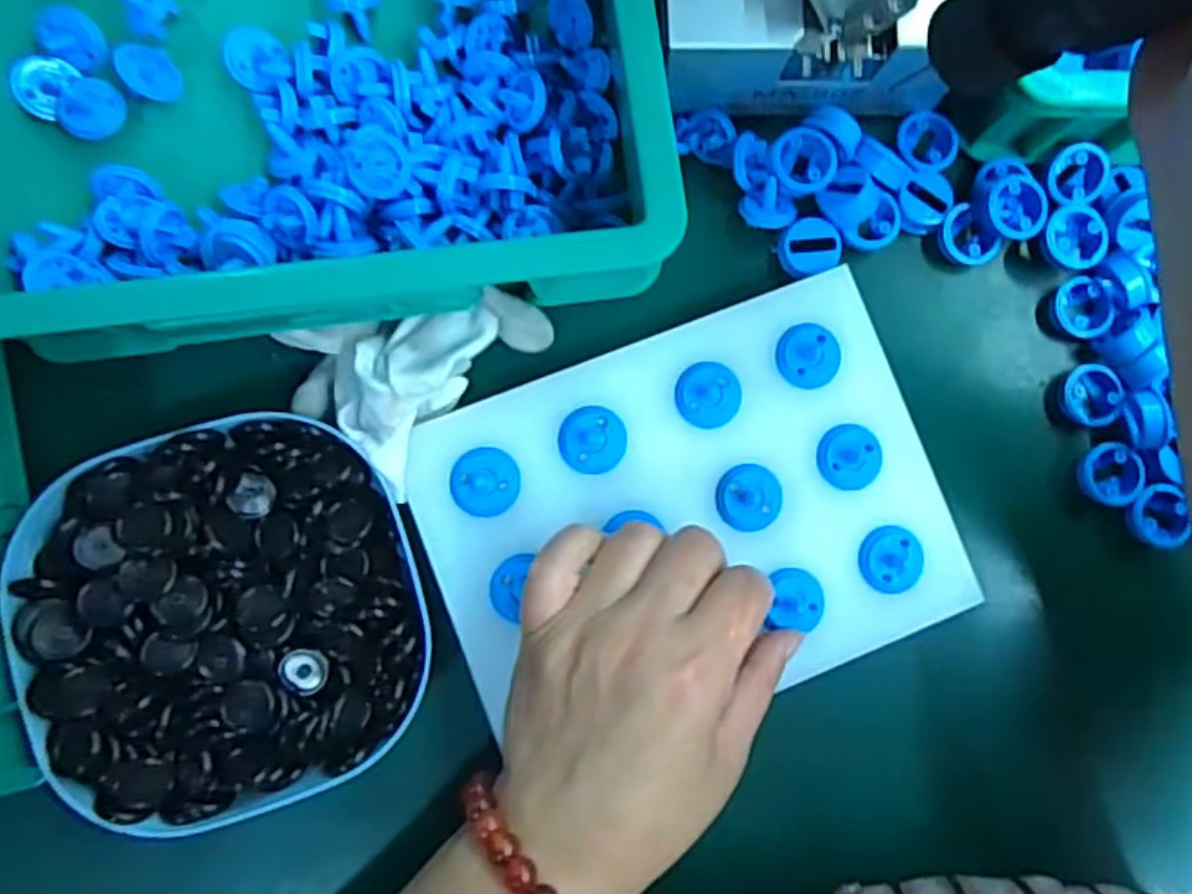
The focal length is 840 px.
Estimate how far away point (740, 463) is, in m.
0.32
